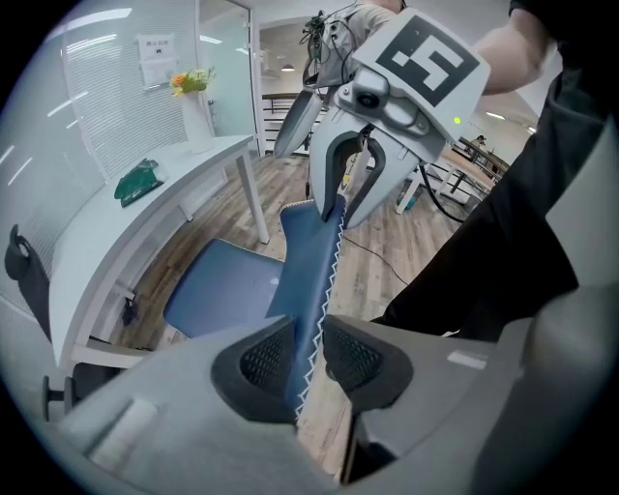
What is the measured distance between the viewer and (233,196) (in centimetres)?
149.7

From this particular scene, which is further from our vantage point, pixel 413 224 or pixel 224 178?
pixel 224 178

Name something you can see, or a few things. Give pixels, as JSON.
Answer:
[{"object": "backrest", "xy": [311, 256]}]

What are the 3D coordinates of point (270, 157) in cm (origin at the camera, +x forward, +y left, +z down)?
(219.7, 62.9, -148.5)

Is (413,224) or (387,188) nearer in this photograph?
(387,188)

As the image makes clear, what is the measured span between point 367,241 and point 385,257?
0.204 m

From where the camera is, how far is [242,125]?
5.612 feet

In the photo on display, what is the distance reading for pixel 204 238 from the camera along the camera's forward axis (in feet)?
3.749

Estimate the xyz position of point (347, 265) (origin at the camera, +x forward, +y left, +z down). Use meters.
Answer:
(1.036, -0.292, 0.149)

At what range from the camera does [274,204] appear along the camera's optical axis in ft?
4.686

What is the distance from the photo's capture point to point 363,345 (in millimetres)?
58

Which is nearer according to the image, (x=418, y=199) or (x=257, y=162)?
(x=418, y=199)

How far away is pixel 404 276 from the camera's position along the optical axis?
98.7 cm

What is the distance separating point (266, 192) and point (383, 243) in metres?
1.309

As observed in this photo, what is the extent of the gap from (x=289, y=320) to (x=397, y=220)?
5.274 feet

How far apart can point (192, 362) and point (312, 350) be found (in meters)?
0.079

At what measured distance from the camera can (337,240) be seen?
0.138 meters

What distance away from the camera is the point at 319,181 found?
14.2 centimetres
